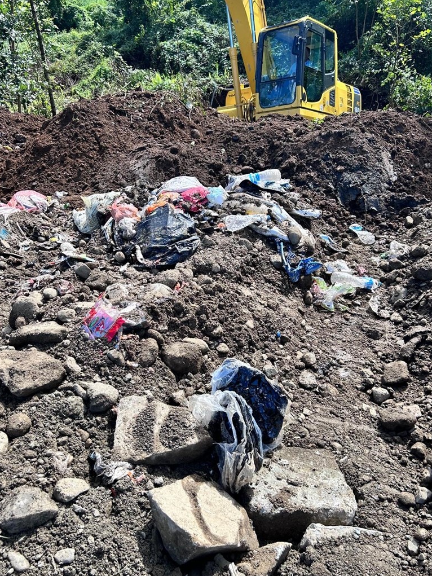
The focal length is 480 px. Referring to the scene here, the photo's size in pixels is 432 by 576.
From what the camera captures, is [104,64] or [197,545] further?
[104,64]

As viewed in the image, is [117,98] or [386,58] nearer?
[117,98]

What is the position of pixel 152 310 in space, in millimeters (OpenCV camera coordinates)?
(-403, 143, 3070)

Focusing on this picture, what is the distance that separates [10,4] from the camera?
811 cm

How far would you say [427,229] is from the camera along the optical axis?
4.79 m

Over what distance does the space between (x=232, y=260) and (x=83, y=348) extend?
56.3 inches

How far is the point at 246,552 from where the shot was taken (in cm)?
205

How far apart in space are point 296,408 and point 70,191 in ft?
13.0

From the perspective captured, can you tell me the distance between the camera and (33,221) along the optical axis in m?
4.79

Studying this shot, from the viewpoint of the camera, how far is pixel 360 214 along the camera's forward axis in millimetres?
5355

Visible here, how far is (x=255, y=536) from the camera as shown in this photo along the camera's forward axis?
7.01 feet

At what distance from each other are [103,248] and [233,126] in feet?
11.2

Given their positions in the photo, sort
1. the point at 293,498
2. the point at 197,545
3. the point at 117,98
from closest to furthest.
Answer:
1. the point at 197,545
2. the point at 293,498
3. the point at 117,98

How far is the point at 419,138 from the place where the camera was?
601 cm

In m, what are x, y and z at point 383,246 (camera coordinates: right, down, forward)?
(1.69, -0.42, 4.91)

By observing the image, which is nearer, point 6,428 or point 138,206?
point 6,428

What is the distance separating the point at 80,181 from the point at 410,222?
3.75 m

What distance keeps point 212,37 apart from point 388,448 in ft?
54.1

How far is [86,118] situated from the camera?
6286mm

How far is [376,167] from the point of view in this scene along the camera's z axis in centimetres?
556

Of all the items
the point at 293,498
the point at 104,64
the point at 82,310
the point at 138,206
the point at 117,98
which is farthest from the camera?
the point at 104,64

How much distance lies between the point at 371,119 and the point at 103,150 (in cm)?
335

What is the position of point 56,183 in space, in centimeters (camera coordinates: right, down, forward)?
(-189, -124, 573)
